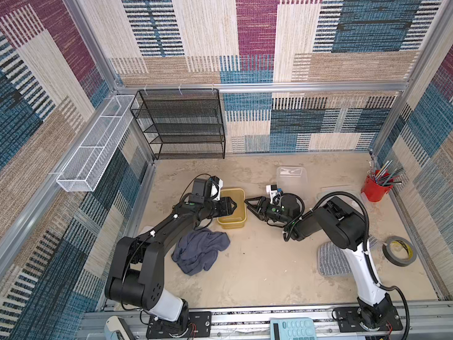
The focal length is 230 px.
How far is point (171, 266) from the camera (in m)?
0.866
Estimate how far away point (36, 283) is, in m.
0.607
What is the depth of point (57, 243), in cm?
67.3
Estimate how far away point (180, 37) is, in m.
0.818
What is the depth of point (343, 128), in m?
1.163
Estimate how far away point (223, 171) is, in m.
1.167
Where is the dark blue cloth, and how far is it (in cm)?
(196, 248), 86.5 cm
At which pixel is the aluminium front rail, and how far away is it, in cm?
(250, 323), 76.8 cm
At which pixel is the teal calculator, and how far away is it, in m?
(289, 335), 0.710 m
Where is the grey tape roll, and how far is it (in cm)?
(387, 253), 86.9 cm
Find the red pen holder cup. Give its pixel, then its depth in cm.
(374, 192), 101.1 cm
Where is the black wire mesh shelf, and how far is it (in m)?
(176, 123), 1.114 m
